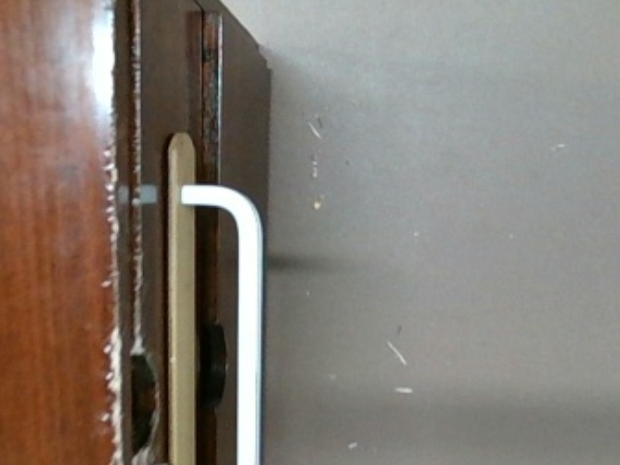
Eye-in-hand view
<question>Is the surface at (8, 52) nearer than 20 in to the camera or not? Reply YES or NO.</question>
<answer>YES</answer>
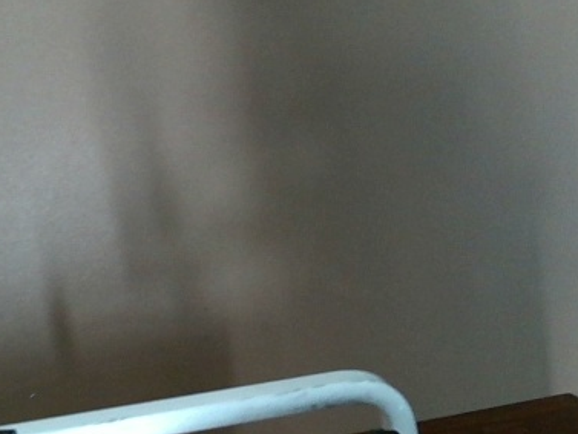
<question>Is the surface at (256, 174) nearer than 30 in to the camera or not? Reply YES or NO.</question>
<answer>YES</answer>
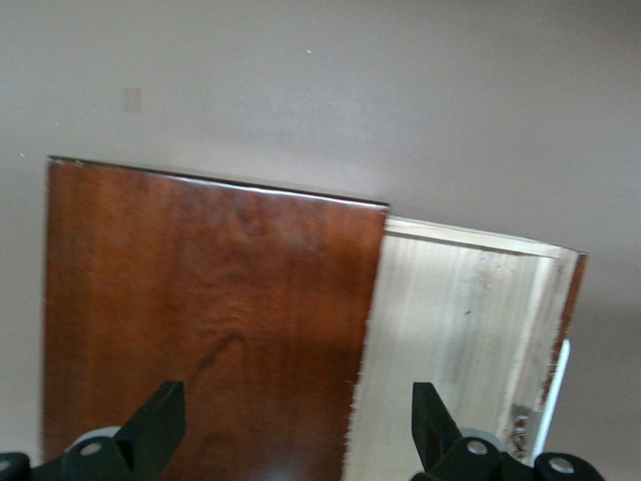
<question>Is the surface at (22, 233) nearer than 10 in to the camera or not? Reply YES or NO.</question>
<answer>NO</answer>
